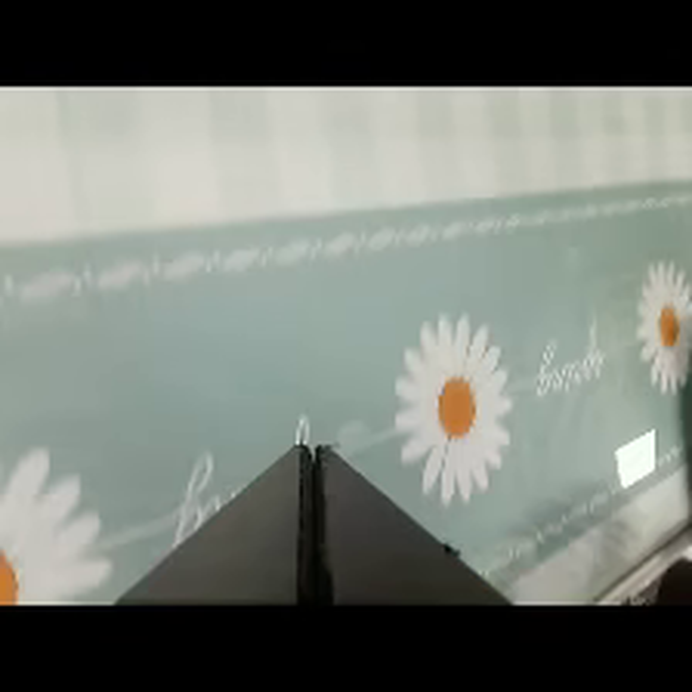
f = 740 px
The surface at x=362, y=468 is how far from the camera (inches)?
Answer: 17.1 inches
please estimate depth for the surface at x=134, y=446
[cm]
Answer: 34.5 centimeters
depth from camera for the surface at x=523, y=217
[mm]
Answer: 541 millimeters
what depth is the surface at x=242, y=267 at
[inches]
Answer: 15.1 inches
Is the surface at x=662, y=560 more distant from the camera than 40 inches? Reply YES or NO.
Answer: NO
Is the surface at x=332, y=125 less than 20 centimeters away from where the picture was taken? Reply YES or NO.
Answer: NO
